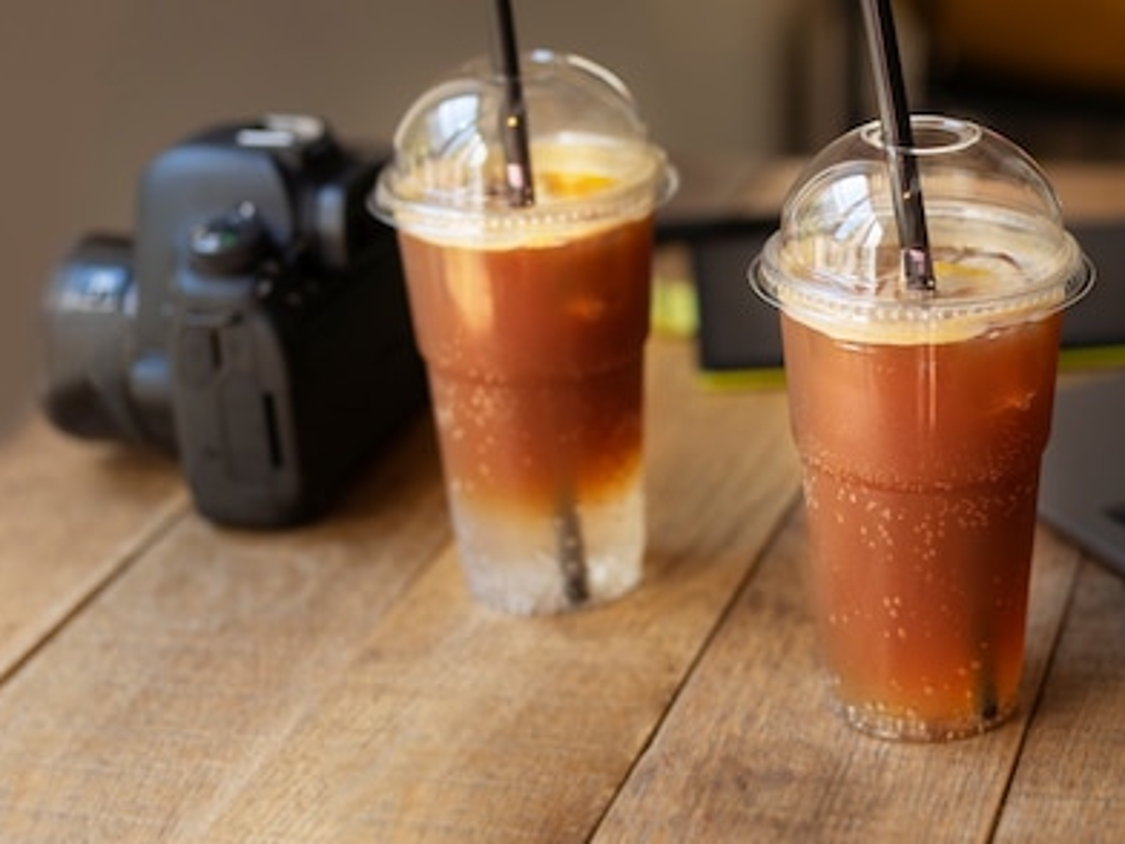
1. Planning a pinch grasp: is the domed plastic lid @ 962,236 narrower than the 7 inches finger gap? Write 1 for yes and 0 for no.
1
2. Planning a pinch grasp: is the dslr camera narrower than the 10 inches finger gap? Write 1 for yes and 0 for no.
1
3. how far the clear plastic cup @ 919,414 from the dslr camera @ 242,322
Tell me briefly.
Just about 9.9 inches.
4. how long the clear plastic cup @ 919,414 in real life
Tell me briefly.
It comes to about 6.6 inches.
